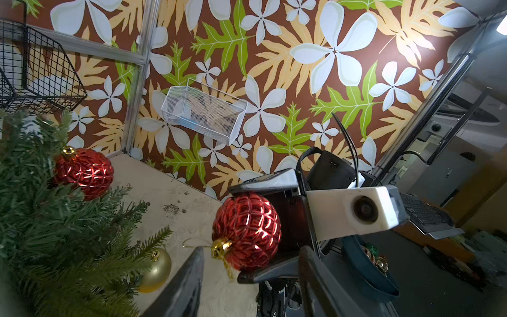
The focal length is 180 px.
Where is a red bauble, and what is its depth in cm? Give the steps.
Location: (247, 219)
Edge pixels: (212, 238), (280, 224)
Apparent span = √((280 − 212)² + (238 − 224)²) = 69 px
Real span ≈ 5.0 cm
Distance from the camera = focal length × real span ÷ apparent span = 180 × 5.0 ÷ 69 = 13.0 cm
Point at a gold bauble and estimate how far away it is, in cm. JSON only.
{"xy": [154, 279], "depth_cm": 26.1}
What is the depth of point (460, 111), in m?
0.57
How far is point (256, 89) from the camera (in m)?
0.68
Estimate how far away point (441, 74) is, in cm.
58.3
